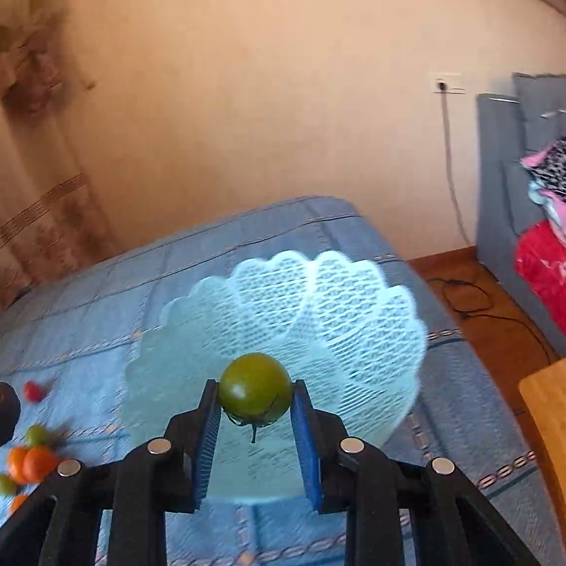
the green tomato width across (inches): 1.2
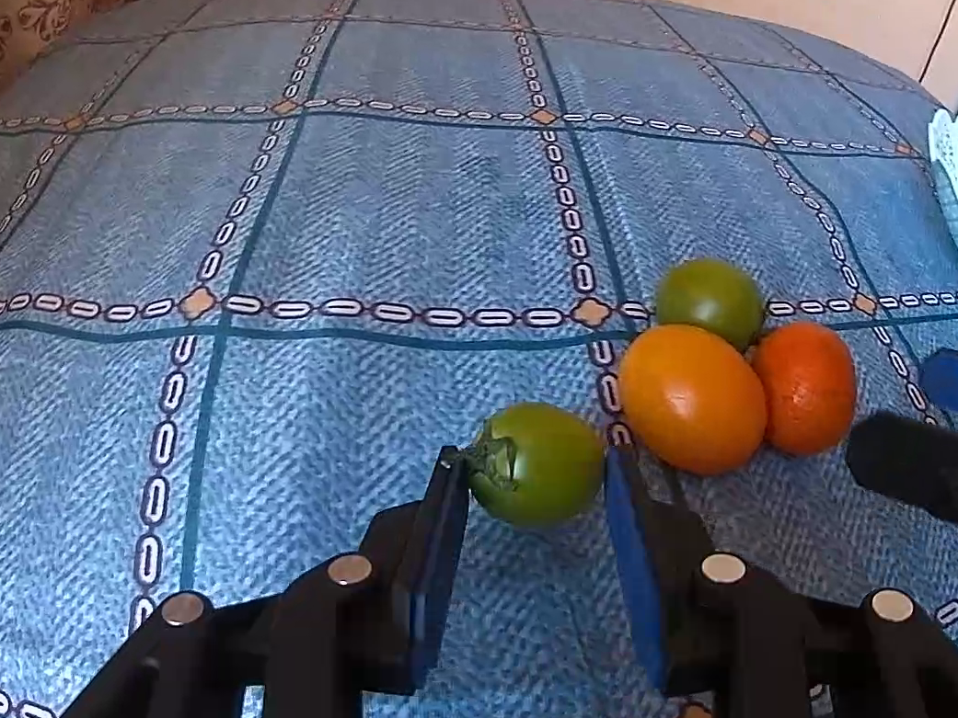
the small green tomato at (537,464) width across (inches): 1.1
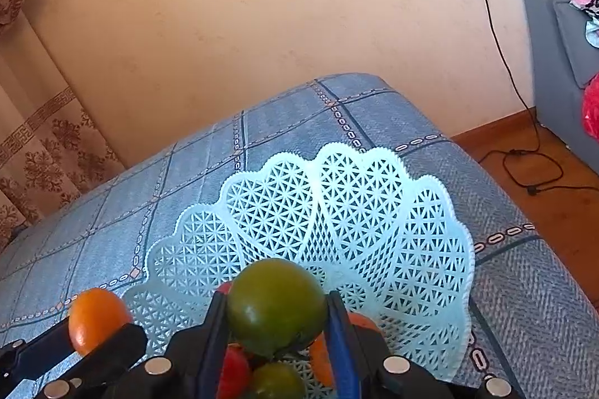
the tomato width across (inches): 1.3
